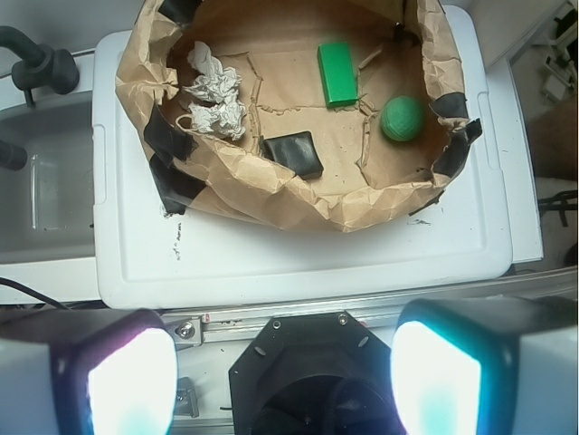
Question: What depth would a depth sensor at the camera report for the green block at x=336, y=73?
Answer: 0.286 m

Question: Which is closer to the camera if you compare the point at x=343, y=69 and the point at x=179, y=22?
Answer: the point at x=179, y=22

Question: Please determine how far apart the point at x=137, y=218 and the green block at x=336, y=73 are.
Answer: 0.240 m

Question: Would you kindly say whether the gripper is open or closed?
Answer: The gripper is open, with a wide gap between its two fingers.

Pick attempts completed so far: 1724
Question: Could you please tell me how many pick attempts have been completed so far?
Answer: 1724 pick attempts

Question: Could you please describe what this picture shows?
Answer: A robot gripper's view looks down on an open brown paper bag patched with black tape, holding a green block, a green ball, a small black object and some crumpled whitish material, with a grey sink to the left.

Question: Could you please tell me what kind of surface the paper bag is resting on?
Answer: It is resting on a flat white surface that looks like a plastic lid or tabletop.

